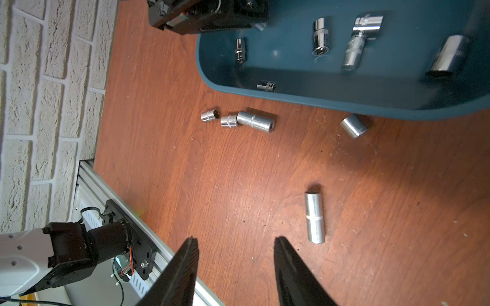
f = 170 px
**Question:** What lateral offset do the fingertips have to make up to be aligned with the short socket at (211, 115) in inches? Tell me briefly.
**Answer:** Should be 1.6 inches left.

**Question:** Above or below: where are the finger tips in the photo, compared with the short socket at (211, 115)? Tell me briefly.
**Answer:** In the photo, the finger tips are below the short socket at (211, 115).

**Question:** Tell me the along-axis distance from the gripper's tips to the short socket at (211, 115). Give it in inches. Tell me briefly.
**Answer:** Estimated 7.2 inches.

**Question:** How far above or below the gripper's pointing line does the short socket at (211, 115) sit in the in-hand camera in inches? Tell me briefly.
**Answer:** Moving 0.8 inches up aligns it.

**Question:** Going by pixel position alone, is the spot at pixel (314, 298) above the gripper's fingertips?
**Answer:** No.

